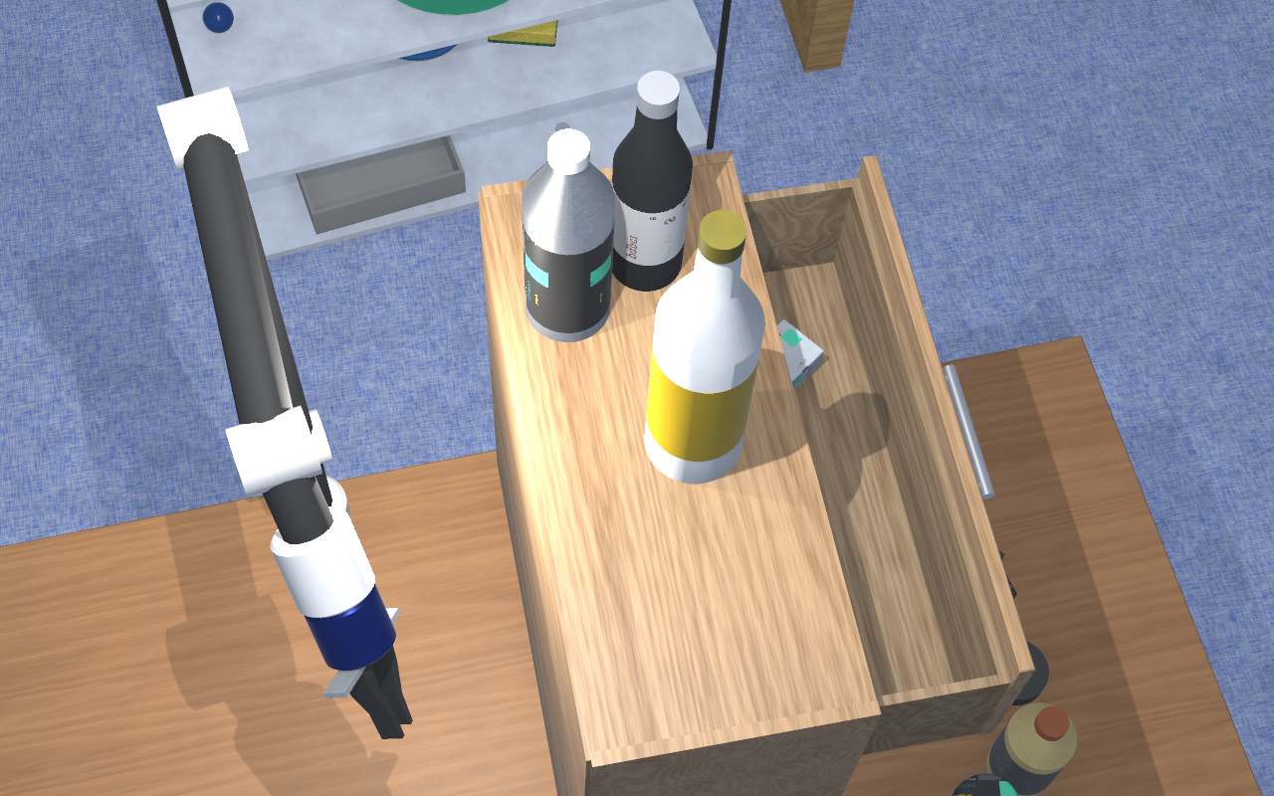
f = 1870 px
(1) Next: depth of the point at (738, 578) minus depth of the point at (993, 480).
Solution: roughly -0.62 m
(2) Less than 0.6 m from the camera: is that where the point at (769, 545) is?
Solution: no
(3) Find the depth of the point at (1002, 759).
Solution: roughly 1.82 m
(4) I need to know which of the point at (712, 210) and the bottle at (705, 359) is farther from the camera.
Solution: the point at (712, 210)
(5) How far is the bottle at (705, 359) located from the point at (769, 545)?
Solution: roughly 0.21 m
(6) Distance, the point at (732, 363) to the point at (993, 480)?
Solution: roughly 0.83 m
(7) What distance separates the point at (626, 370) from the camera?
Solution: roughly 1.48 m
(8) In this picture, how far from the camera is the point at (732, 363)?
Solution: roughly 1.27 m
